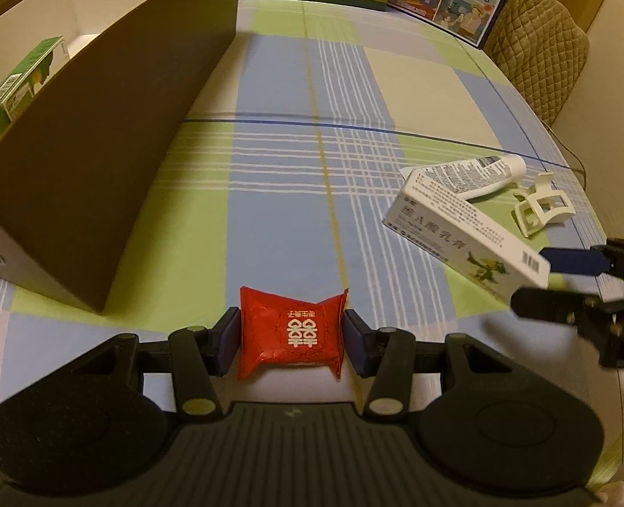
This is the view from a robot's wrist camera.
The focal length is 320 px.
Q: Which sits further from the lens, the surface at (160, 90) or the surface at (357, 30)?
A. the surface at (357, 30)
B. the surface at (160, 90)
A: A. the surface at (357, 30)
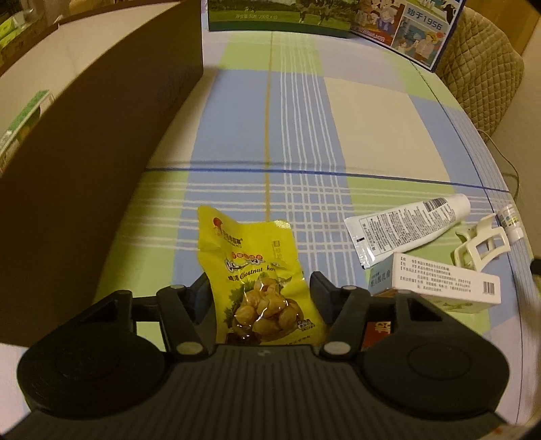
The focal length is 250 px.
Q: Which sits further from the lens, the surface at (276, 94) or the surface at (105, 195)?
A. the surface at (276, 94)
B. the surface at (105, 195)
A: A. the surface at (276, 94)
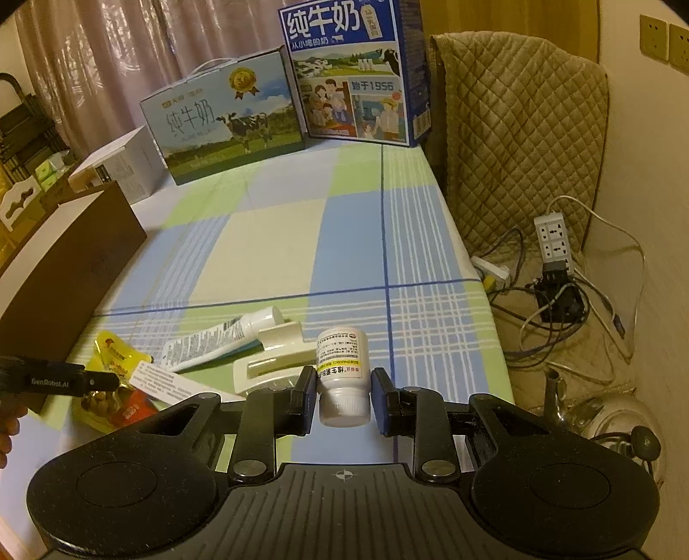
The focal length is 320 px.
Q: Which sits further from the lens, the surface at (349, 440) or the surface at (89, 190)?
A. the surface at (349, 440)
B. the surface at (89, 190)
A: B. the surface at (89, 190)
